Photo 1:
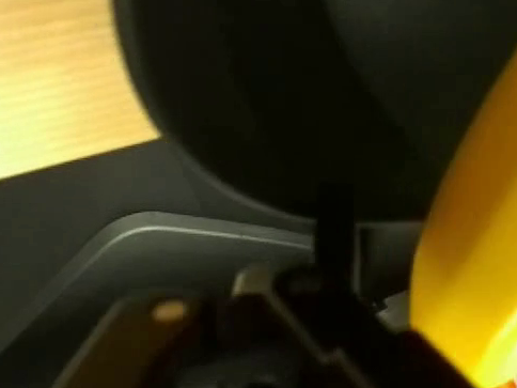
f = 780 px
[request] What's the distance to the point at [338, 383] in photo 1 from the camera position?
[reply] Somewhere near 9.3 centimeters.
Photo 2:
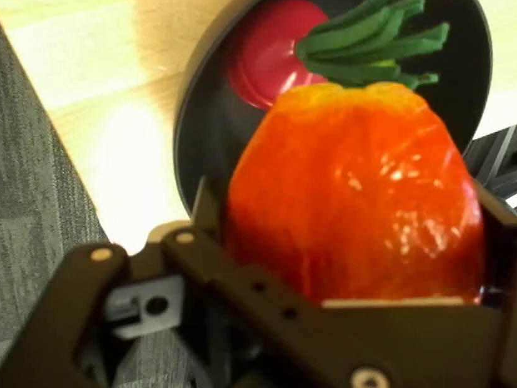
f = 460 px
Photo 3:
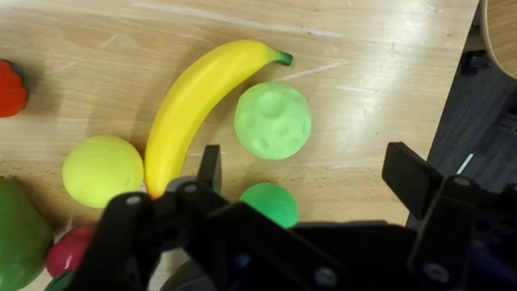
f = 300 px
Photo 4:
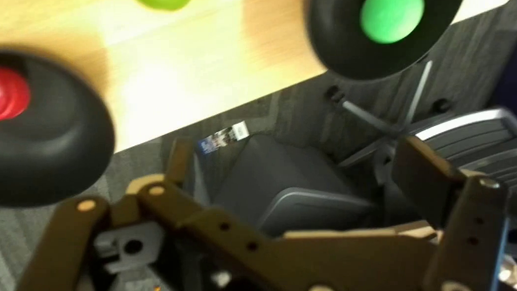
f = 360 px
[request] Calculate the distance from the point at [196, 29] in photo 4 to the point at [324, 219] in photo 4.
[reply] Roughly 94.8 centimeters in a straight line.
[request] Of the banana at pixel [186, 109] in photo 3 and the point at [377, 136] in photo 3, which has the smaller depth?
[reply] The banana at pixel [186, 109] in photo 3, by the look of it.
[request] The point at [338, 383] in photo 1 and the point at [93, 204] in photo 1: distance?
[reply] I'd say 81.9 centimeters.
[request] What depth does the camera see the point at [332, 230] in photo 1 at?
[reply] 13.9 centimeters.
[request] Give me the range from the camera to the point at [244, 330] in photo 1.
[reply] 11.5 centimeters.
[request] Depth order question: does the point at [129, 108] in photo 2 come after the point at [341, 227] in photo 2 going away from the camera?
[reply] Yep.
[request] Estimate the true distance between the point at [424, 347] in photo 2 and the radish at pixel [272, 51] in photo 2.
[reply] Roughly 17.6 centimeters in a straight line.
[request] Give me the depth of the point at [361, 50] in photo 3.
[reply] About 27.2 centimeters.
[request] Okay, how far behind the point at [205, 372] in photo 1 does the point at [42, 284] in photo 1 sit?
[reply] The point at [42, 284] in photo 1 is farther by 82.3 centimeters.
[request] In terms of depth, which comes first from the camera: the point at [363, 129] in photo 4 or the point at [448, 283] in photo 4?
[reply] The point at [448, 283] in photo 4 is closer to the camera.
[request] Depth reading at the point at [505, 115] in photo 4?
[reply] Approximately 116.0 centimeters.
